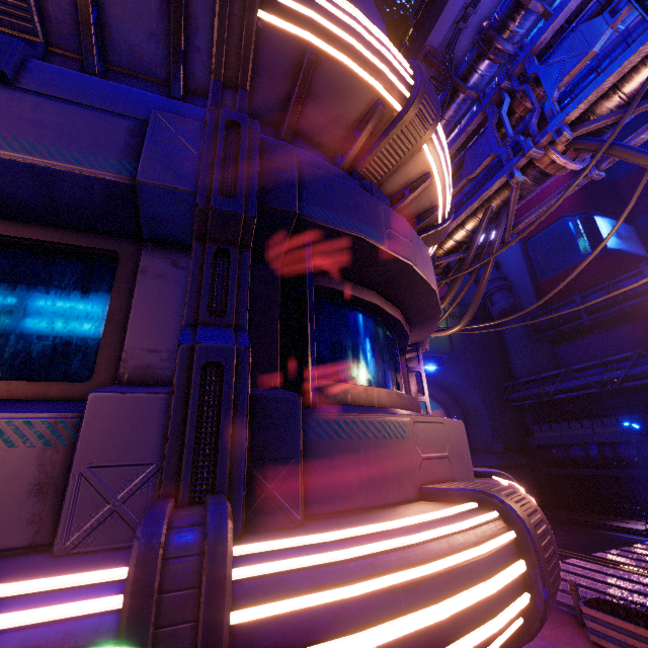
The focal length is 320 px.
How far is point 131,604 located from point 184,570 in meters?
0.17

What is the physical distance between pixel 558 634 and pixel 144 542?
44.9 ft

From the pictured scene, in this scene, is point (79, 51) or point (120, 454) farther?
point (79, 51)

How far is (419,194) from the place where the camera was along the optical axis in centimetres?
487

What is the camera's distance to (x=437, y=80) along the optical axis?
908cm

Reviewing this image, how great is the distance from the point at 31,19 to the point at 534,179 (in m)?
8.98

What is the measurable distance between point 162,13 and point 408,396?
4.45m

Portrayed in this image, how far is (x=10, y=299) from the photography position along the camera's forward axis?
2.52 metres

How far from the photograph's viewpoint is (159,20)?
279cm

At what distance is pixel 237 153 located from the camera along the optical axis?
257 cm

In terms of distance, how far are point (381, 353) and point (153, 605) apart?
337cm

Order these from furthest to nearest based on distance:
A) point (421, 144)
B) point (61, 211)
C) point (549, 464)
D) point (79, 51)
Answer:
point (549, 464) → point (421, 144) → point (79, 51) → point (61, 211)

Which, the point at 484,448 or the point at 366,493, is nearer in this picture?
the point at 366,493

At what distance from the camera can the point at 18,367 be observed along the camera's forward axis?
7.80 ft

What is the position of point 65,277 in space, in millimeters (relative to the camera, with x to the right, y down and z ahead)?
(-2160, -385, 2705)

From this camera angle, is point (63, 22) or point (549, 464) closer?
point (63, 22)

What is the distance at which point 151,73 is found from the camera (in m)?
3.04

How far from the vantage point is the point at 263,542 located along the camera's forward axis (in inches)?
57.7

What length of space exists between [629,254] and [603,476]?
69.2 feet

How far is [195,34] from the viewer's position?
2.89m

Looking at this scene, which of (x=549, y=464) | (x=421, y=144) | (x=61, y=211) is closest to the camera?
(x=61, y=211)

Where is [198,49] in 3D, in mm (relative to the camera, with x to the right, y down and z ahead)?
(-1144, -2515, 2965)

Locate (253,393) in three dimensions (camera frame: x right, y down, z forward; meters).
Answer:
(-0.45, 0.44, 2.06)
